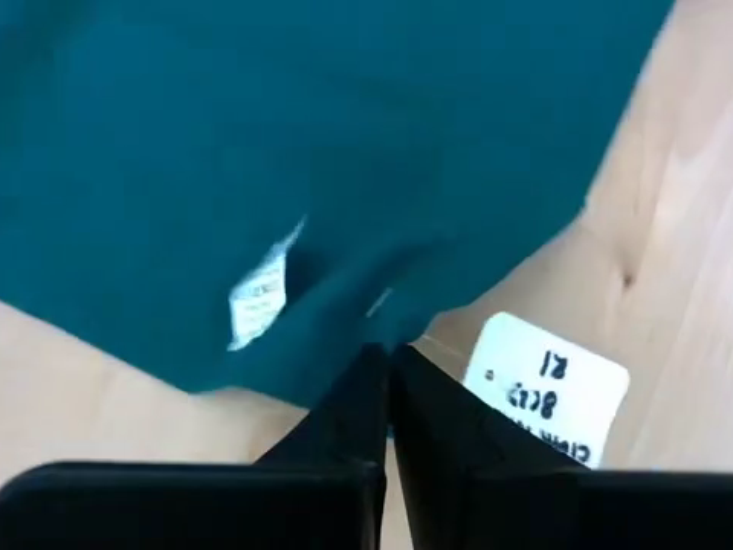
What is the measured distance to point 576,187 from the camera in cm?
16.2

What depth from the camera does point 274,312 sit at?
0.148 metres

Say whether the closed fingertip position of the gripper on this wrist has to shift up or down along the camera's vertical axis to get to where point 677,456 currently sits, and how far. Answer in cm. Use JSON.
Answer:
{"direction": "down", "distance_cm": 3.2}

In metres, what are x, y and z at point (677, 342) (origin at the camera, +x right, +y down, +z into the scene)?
(0.094, 0.021, 0.153)

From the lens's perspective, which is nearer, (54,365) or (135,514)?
(135,514)

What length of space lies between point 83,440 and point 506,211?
147mm

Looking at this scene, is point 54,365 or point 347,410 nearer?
point 347,410

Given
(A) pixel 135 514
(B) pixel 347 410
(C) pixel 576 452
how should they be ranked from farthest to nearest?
(C) pixel 576 452
(B) pixel 347 410
(A) pixel 135 514

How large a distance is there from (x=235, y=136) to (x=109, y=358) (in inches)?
3.17

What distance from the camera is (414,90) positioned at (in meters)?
0.163

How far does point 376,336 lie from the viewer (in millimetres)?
148

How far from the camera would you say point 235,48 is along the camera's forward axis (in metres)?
0.163

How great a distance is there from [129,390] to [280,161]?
3.36 inches

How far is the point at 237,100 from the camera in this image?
0.524 feet

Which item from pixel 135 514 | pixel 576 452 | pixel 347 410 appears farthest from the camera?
pixel 576 452

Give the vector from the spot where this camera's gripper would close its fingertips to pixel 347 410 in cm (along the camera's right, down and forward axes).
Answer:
(-0.7, 0.0, -3.7)

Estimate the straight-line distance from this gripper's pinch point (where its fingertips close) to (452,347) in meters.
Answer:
0.047

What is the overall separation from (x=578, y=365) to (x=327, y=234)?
0.085 m

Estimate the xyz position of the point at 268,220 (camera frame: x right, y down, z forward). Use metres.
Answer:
(-0.031, -0.017, 0.153)

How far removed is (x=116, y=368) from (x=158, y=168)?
64 mm

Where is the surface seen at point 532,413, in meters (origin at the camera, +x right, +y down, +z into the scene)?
(0.049, 0.041, 0.148)

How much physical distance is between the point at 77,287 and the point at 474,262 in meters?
0.124

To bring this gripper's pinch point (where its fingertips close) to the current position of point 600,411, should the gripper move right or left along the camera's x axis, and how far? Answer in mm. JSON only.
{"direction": "right", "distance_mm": 65}

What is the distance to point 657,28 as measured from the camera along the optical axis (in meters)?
0.176

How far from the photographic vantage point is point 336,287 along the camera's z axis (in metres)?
0.148

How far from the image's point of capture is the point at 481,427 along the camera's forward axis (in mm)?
69

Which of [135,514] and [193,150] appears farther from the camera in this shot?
[193,150]
